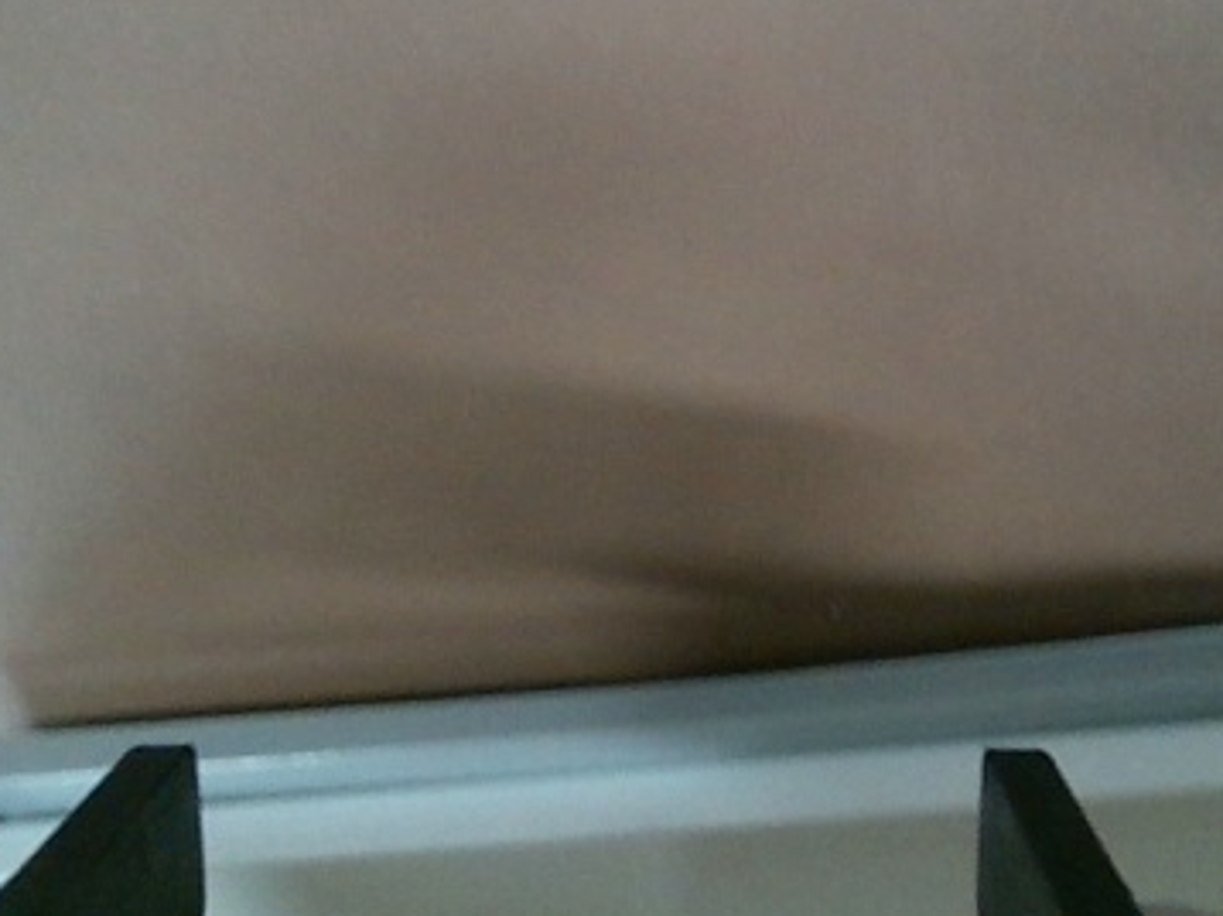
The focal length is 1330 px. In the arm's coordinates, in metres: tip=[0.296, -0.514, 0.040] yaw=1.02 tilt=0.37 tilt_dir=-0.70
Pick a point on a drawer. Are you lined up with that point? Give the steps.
Drawer: pixel (937, 719)
Going straight down, the gripper lands at: (625, 575)
Error right in the image ≈ 0.048 m
Error up in the image ≈ -0.014 m
Image right, in the arm's axes = (cos(yaw), sin(yaw)) = (cos(1.02), sin(1.02)) = (0.523, 0.852)
Image up, in the arm's axes = (-sin(yaw), cos(yaw)) = (-0.852, 0.523)
Move = error right * image right + error up * image up = 0.048 * (0.523, 0.852) + (-0.014) * (-0.852, 0.523) = (0.037, 0.034) m
Target = tip + move = (0.296, -0.514) + (0.037, 0.034) = (0.333, -0.480) m
Distance to move = sqrt(0.037^2 + 0.034^2) = 0.050 m
Lined up (within 0.02 m)? 0.050 >= 0.02, so no
